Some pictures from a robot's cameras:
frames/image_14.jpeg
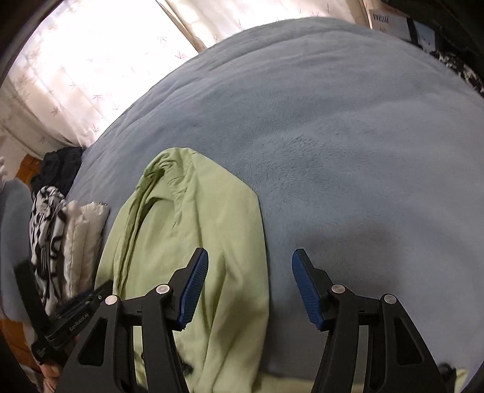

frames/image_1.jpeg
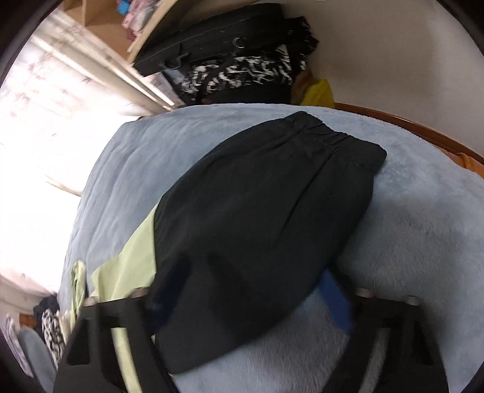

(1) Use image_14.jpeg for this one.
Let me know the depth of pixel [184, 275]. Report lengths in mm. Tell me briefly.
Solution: It's roughly 87 mm from the lens.
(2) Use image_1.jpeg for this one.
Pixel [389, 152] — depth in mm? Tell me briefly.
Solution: About 187 mm.
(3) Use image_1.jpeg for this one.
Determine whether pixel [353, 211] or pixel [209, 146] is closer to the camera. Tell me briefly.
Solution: Pretty sure it's pixel [353, 211].
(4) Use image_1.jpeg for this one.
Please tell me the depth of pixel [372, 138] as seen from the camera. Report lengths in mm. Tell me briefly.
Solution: About 214 mm from the camera.
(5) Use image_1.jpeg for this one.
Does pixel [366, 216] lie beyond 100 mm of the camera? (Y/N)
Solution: Y
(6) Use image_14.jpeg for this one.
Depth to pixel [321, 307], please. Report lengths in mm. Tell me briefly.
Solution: 66 mm.
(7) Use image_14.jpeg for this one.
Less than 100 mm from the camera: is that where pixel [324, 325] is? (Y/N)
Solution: Y
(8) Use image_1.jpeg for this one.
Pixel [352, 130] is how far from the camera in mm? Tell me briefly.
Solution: Its depth is about 238 mm.
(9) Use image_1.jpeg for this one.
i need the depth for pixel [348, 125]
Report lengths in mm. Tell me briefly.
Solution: 246 mm from the camera.
